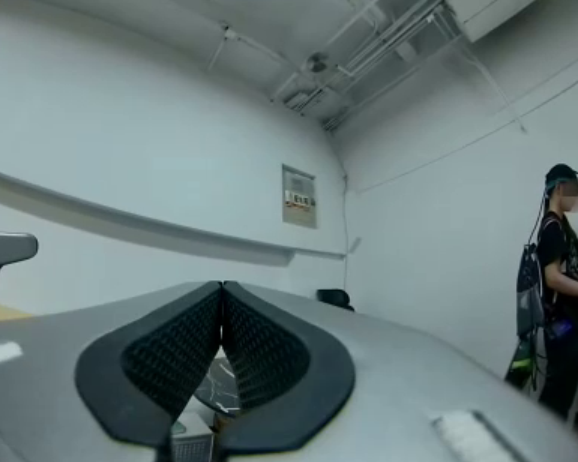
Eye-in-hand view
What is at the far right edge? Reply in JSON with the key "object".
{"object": "person"}
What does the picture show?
A wide-angle view past a gripper's dark, textured fingers shows a white-walled room with exposed pipes on the ceiling, a small framed panel on the wall and a person in a cap at the right.
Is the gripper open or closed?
Closed at the tips
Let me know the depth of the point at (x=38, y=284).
0.78 metres
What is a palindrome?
A palindrome is a word or phrase that reads the same forwards and backwards.
